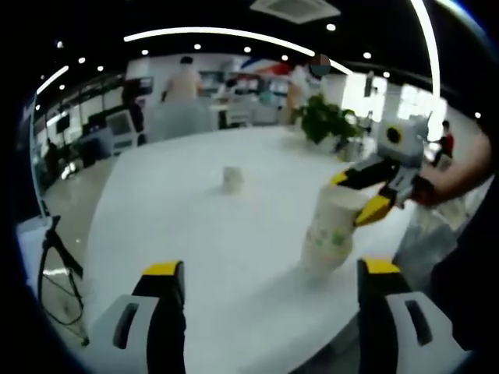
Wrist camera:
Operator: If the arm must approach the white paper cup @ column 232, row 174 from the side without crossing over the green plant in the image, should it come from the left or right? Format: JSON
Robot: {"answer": "left"}
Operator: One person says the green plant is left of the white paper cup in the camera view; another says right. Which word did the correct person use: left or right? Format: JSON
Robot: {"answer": "right"}
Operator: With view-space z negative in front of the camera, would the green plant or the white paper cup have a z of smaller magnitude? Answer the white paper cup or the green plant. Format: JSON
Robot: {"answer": "the white paper cup"}
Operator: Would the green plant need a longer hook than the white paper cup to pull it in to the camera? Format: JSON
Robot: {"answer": "yes"}
